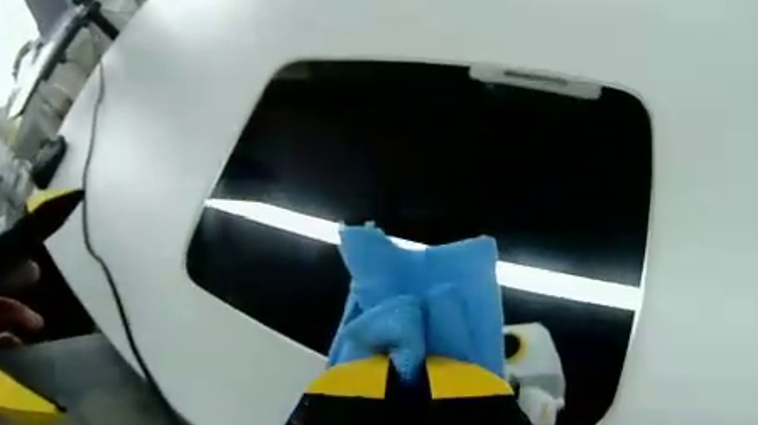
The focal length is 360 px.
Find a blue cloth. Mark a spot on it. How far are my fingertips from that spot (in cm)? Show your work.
Where the fingertips would meet: pixel (418, 343), depth: about 12.8 cm
Blue cloth: pixel (417, 304), depth: about 10.9 cm
Ahead = object depth - fingertip depth = 10.9 - 12.8 = -1.9 cm
Right of the fingertips: about -0.2 cm
Down from the fingertips: about -2.2 cm
Distance = sqrt(ahead^2 + right^2 + down^2) = sqrt((-1.9)^2 + (-0.2)^2 + (-2.2)^2) = 2.9 cm
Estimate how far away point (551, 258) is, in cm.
12.9
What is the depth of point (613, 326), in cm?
11.0
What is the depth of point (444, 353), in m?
0.10
